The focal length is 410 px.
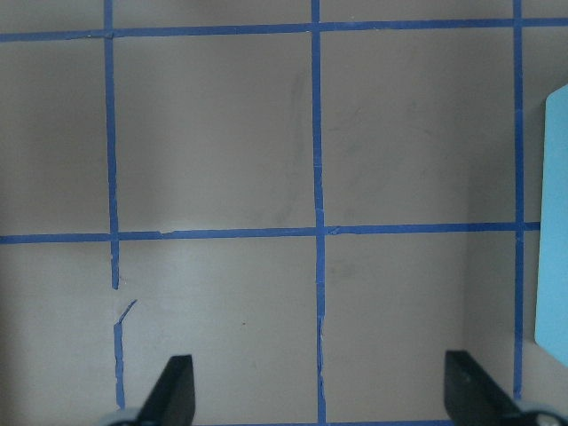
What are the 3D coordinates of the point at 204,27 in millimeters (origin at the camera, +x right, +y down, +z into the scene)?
(-99, -213, 478)

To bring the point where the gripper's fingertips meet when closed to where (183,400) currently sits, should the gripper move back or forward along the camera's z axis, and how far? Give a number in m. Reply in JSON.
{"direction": "back", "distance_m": 0.029}

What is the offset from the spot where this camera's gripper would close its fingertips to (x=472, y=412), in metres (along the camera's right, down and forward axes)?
(0.044, 0.001, -0.036)

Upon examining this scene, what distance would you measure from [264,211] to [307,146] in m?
0.092

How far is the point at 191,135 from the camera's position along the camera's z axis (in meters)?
0.484

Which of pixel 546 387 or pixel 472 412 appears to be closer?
pixel 472 412

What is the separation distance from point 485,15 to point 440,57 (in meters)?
0.071

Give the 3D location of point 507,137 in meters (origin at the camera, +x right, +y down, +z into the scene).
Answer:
(0.257, -0.086, 0.483)

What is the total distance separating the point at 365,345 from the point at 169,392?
415 millimetres

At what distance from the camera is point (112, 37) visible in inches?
18.84

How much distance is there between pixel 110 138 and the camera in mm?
485

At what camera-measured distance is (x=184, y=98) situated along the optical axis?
48.2 cm

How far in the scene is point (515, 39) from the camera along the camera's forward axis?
478mm

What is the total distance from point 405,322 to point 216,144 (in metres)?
0.311

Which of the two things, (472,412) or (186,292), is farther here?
(186,292)

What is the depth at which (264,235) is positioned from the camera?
0.490 metres

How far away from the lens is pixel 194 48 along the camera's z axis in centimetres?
47.9

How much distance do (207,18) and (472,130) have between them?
33.7 centimetres

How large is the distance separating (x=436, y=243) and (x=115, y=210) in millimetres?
384

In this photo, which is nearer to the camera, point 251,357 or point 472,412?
point 472,412

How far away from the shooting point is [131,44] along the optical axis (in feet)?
1.572

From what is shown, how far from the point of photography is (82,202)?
48.9 cm

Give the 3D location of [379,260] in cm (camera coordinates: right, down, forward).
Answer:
(10.8, 6.0, 49.1)

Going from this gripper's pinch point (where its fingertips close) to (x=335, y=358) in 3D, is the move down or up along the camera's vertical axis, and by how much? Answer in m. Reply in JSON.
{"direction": "down", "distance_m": 0.120}

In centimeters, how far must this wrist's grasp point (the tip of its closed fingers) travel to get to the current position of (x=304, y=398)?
38.0
